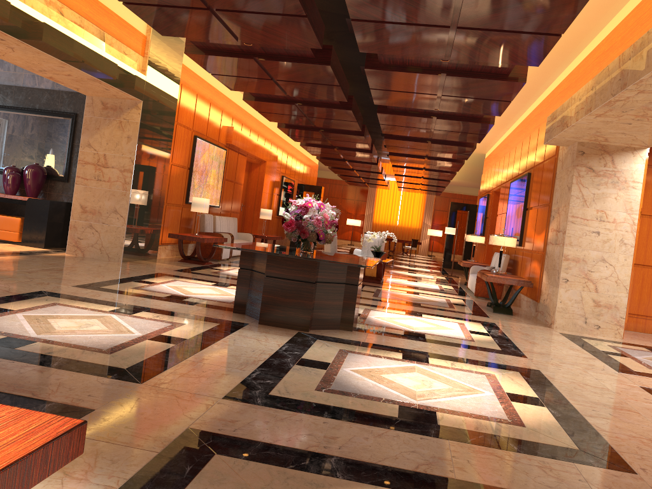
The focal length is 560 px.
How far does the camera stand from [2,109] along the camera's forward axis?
36.1 ft

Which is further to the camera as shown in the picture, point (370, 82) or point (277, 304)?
point (370, 82)

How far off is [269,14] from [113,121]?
179 inches

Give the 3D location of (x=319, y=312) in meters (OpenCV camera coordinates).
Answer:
(-0.07, 0.93, 5.79)

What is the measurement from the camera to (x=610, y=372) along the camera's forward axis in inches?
218

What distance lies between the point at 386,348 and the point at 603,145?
16.3 ft

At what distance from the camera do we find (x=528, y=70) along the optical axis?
9.82 meters

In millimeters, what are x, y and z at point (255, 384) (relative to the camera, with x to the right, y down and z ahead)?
(-460, 1056, 3657)

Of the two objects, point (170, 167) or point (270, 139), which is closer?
point (170, 167)

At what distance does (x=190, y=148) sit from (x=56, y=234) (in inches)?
124

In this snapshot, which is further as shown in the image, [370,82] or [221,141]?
[221,141]

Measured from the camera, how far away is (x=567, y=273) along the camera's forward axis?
8.14m

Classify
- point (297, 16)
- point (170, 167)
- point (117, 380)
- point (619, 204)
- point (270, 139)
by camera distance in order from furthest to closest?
point (270, 139) > point (170, 167) > point (619, 204) > point (297, 16) > point (117, 380)

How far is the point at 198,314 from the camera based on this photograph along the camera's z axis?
5774 mm

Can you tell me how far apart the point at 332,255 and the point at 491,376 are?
2365 mm

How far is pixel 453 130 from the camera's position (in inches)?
449

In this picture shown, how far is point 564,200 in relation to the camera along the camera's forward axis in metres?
8.46

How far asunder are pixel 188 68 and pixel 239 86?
6.55 feet

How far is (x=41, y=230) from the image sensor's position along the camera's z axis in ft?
32.8

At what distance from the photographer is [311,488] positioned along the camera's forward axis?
234cm

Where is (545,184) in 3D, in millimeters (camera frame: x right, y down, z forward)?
(3742, -629, 9597)

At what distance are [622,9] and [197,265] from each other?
7.89 meters

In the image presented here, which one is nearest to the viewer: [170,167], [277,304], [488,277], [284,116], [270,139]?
[277,304]
